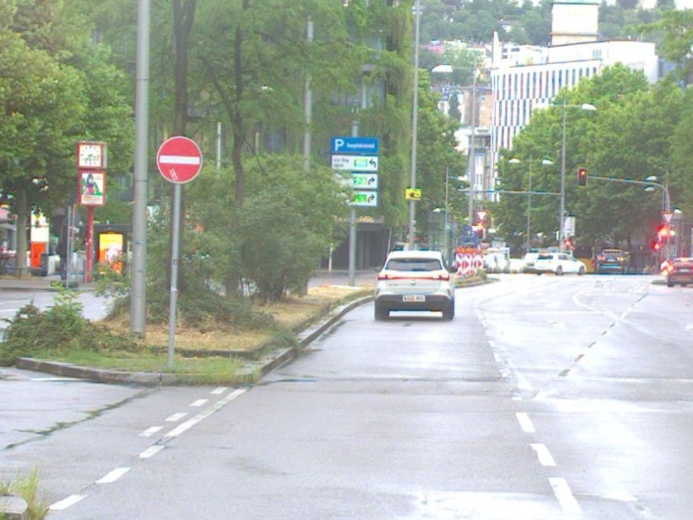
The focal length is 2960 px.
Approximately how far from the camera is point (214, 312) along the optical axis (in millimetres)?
48441

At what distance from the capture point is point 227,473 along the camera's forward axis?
22064mm

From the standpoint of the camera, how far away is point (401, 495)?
66.6 ft

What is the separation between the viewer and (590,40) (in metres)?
41.8

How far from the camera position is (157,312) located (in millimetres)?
48421

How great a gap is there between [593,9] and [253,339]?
7155mm

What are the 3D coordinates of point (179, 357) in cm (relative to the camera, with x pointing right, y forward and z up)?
(-224, 3976, -130)

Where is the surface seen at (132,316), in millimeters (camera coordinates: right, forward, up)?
(-3536, 49300, -919)

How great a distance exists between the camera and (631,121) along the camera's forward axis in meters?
41.9

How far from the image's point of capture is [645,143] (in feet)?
138

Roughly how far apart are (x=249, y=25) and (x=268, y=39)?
34.8 inches

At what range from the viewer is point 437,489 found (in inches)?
810

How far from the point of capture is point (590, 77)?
41.6 m

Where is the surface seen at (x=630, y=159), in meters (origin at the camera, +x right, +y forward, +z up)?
(4.03, 42.02, 1.42)
